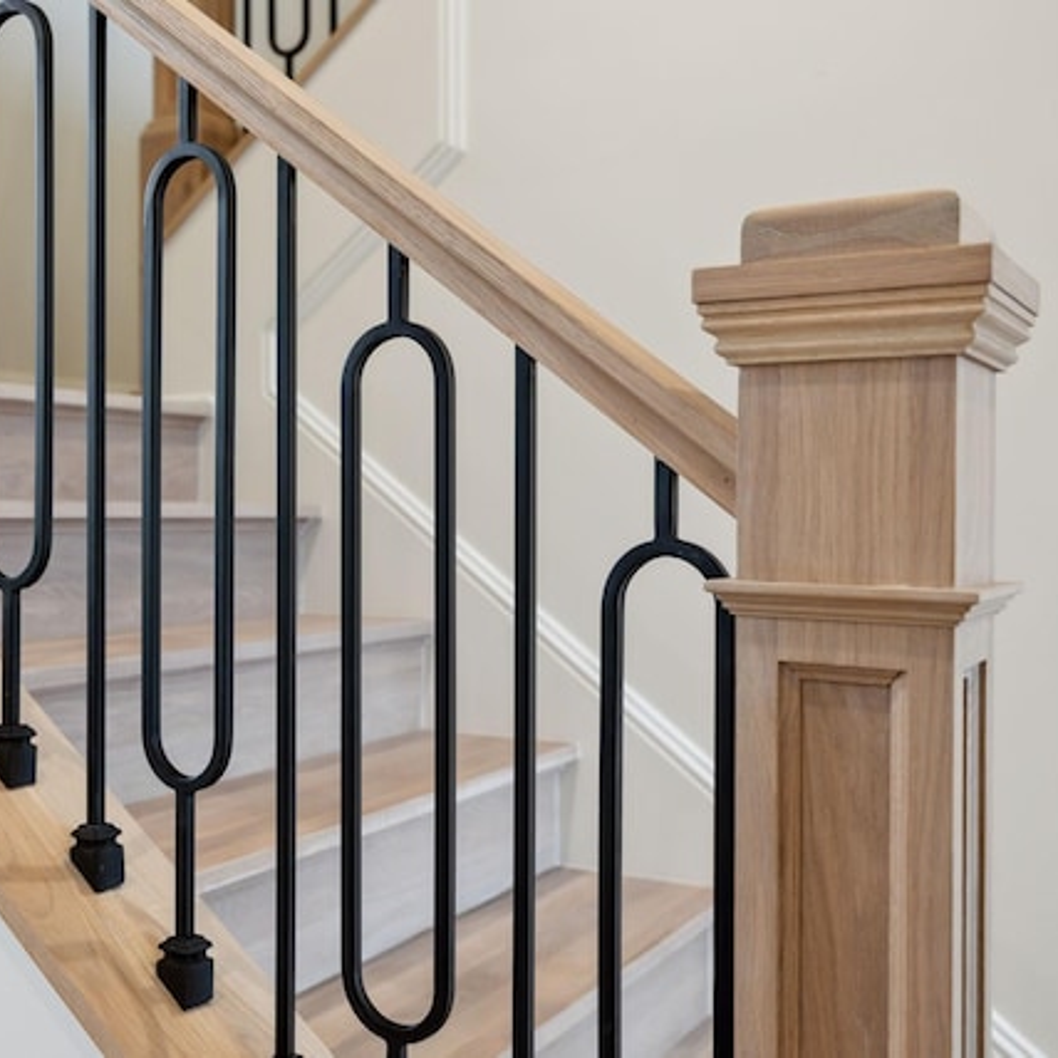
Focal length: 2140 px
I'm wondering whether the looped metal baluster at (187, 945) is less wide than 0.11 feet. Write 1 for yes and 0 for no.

0

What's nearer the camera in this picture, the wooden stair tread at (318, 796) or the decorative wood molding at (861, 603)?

The decorative wood molding

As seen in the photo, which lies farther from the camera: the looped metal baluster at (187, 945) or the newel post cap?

The looped metal baluster

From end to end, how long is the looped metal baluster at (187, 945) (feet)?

3 feet

